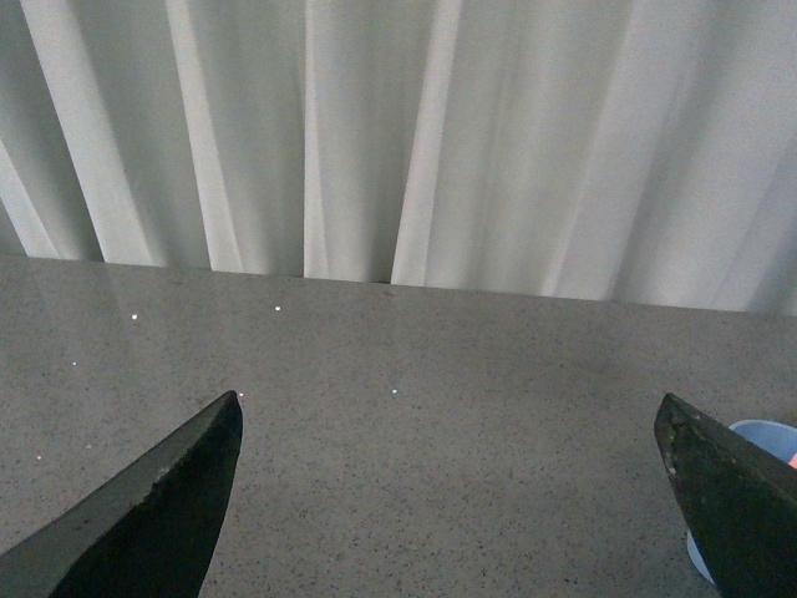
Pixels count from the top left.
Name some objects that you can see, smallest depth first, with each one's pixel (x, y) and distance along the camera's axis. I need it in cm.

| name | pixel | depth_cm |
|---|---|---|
| light blue cup | [780, 440] | 32.8 |
| white curtain | [645, 151] | 54.8 |

